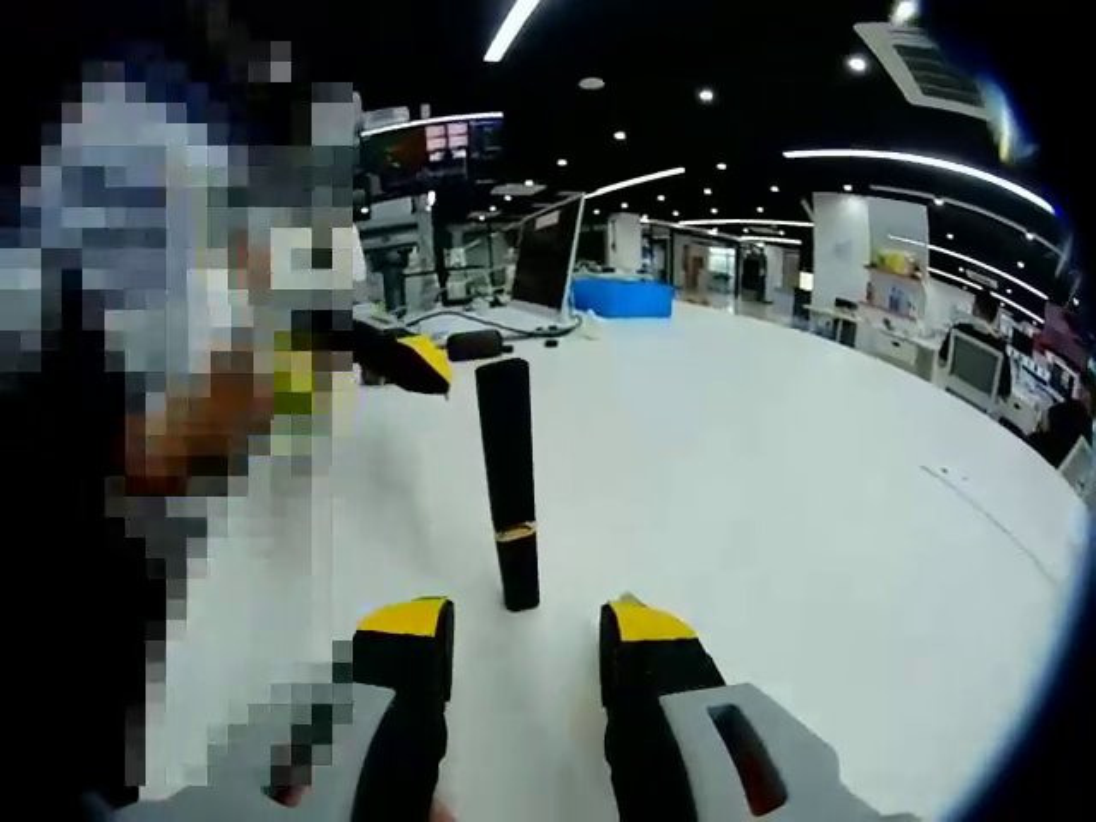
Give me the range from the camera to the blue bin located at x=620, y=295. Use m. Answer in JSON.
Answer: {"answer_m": 0.82}
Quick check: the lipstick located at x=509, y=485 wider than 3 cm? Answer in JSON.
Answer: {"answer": false}
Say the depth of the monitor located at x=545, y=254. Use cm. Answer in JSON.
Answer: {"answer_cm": 71}
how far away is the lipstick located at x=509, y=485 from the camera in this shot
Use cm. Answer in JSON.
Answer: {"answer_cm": 12}
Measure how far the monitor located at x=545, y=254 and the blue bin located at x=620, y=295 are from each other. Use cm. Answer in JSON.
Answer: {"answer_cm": 22}
